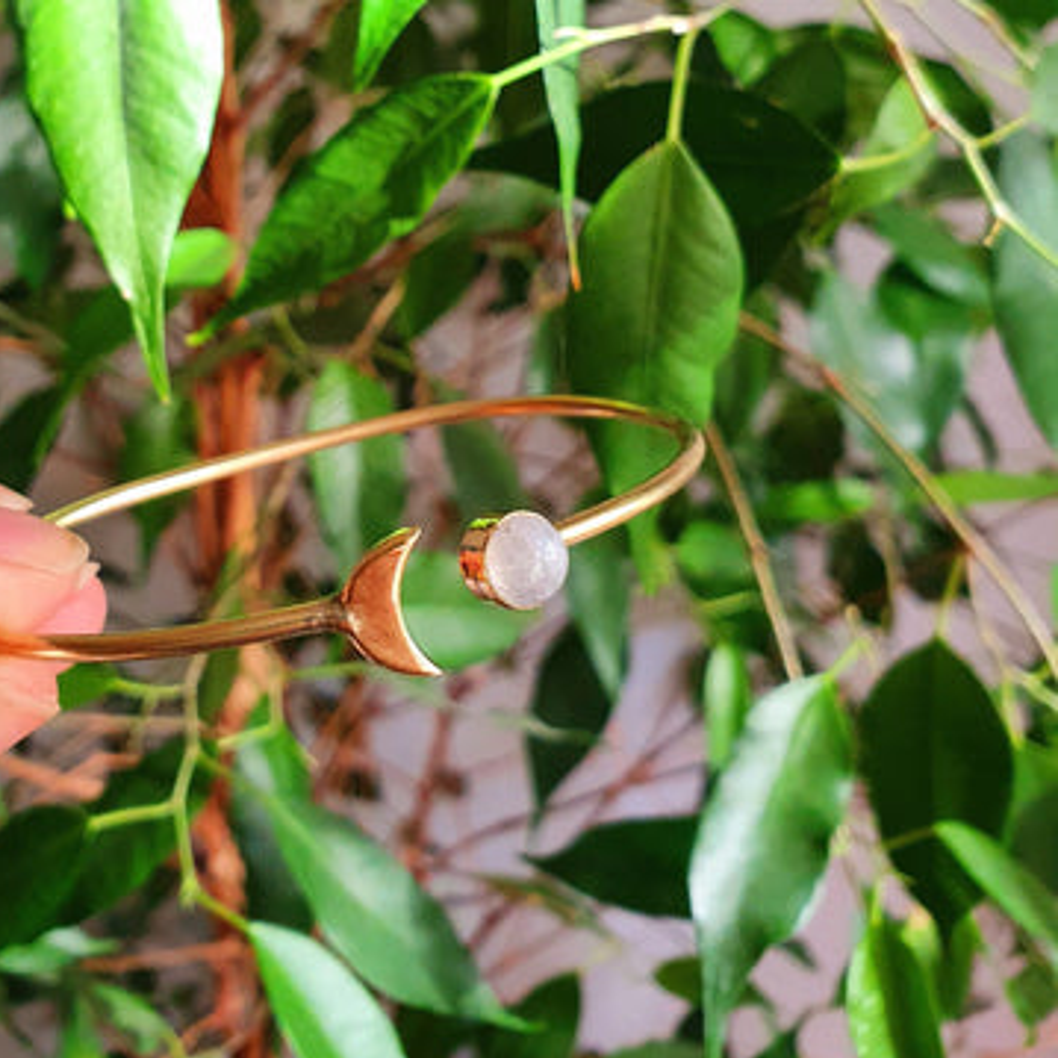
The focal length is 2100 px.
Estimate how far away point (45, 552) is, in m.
0.201
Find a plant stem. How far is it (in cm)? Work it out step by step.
Location: (755, 555)
Edges: (711, 425), (797, 679)
Apparent span = √((797 − 711)² + (679 − 425)²) = 268 px
Actual span ≈ 3.3 cm
Depth = focal length × actual span / apparent span = 2100 × 3.3 / 268 = 25.9 cm
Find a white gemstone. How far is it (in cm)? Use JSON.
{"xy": [526, 561], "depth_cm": 20.3}
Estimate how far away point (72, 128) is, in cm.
18.2
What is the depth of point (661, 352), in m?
0.218
